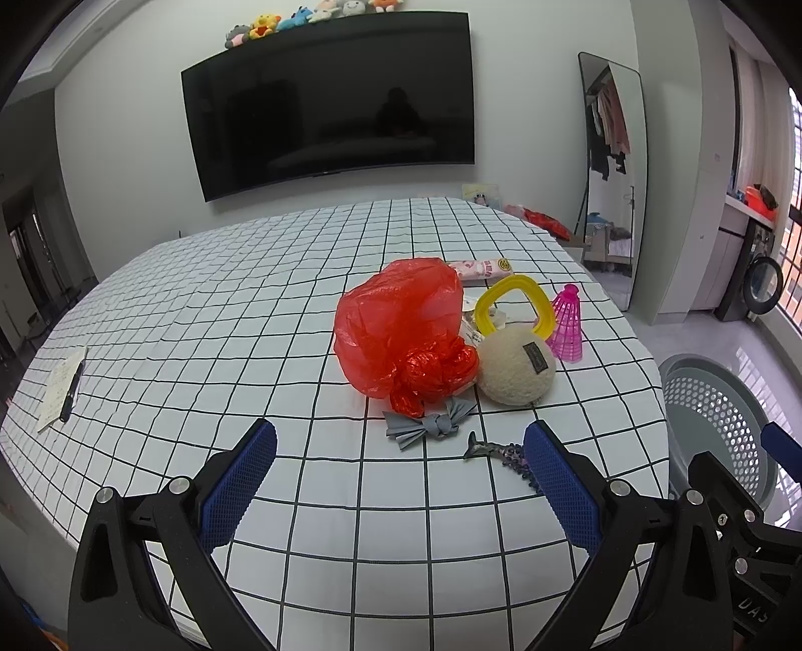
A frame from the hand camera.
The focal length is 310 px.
**Question:** What is the distance between the beige round plush near x=516, y=362 and the black television near x=371, y=89, measured point to point? (in centimeters)
**Answer:** 138.3 centimeters

**Question:** Tell me if the red plastic bag near x=399, y=344 would slide into a 5 centimeters opening without touching the sides. Reply YES or NO.
**Answer:** NO

**Question:** How far does the camera sit from the beige round plush? (in centimeters)
**Answer:** 21.7 centimeters

